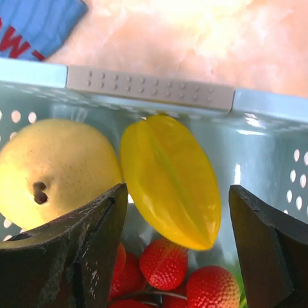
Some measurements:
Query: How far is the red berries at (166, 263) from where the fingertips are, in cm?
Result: Approx. 7 centimeters
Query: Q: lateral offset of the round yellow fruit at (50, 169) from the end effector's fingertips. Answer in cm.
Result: 7 centimeters left
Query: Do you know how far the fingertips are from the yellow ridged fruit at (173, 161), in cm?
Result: Approx. 2 centimeters
